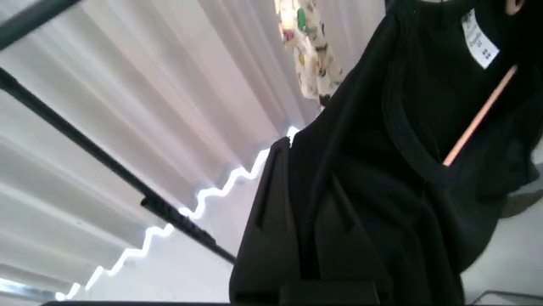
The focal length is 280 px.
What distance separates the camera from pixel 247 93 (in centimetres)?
134.5

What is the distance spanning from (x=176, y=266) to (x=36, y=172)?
739mm

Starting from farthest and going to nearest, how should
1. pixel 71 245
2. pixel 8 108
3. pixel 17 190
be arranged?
pixel 71 245 → pixel 17 190 → pixel 8 108

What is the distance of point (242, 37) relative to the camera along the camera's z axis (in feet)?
3.843

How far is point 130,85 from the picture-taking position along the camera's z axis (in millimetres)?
1083

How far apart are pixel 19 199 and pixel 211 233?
0.832 meters

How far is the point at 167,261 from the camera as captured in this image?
1411mm

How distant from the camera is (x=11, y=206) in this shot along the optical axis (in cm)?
114.3

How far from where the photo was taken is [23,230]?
4.001 ft

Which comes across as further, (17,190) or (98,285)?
(98,285)

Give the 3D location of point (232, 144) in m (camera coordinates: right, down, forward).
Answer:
(-0.209, -0.051, 1.484)

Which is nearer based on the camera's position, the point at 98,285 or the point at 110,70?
the point at 110,70

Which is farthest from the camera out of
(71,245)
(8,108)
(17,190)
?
(71,245)

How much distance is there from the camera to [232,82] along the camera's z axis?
127.8 centimetres

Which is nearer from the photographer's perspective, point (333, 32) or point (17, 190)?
point (17, 190)

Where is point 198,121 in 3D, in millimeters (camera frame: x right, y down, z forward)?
(-345, -159, 1319)

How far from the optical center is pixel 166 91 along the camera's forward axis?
116.3 cm

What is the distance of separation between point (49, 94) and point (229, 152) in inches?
31.68

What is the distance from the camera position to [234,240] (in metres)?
1.343

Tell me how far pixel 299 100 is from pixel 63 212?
1266mm

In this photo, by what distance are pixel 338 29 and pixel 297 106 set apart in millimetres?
441

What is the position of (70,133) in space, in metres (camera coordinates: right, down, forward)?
(-0.348, -0.037, 0.472)

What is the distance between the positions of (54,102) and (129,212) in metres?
0.667
